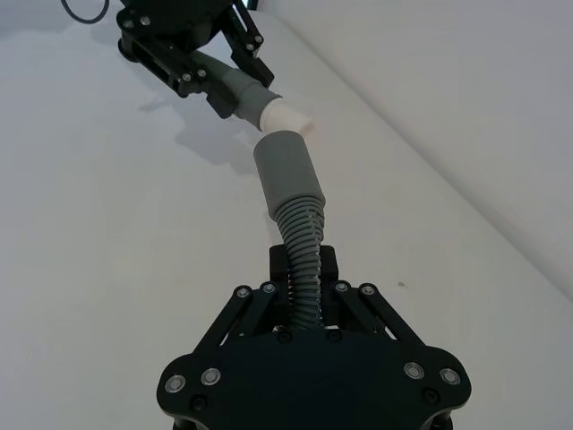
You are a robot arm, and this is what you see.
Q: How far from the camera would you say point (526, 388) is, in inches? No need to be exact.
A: about 9 inches
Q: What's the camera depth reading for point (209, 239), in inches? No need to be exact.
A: about 11 inches
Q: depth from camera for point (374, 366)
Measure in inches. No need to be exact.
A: about 4 inches
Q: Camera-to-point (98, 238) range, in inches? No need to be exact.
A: about 10 inches
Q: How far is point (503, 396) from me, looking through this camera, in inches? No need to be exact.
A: about 9 inches
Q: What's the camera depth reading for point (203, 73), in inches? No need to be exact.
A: about 8 inches
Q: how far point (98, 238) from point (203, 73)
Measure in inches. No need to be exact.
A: about 6 inches
